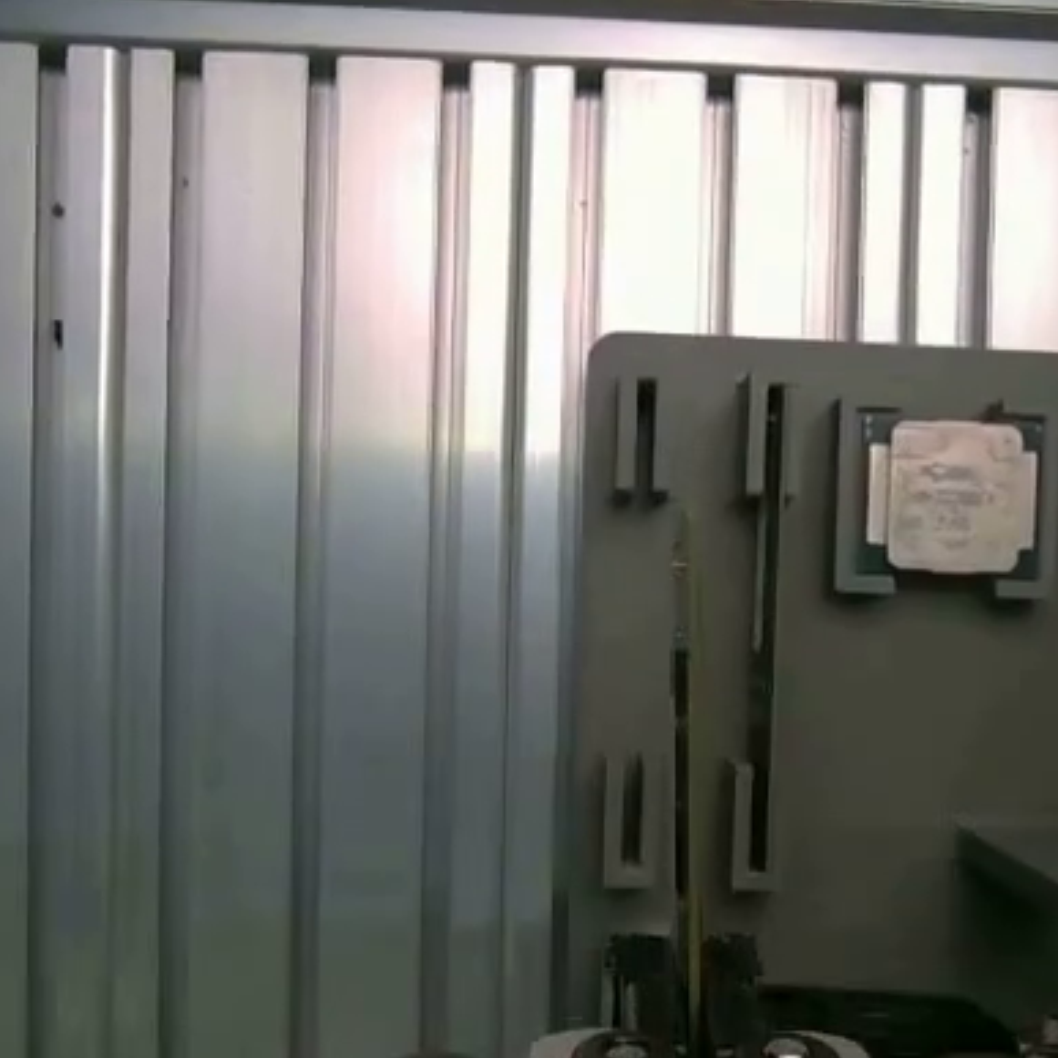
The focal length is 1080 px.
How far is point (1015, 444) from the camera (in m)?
0.311
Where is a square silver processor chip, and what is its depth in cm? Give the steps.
Pixel: (963, 477)
Edge pixels: (962, 422), (962, 572)
Span in the image = 572 - 422 = 150 px
Physical span ≈ 4.3 cm
Depth = focal length · physical span / span in the image = 1080 · 4.3 / 150 = 31.0 cm
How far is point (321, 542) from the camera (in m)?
0.322
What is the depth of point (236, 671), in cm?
32.2
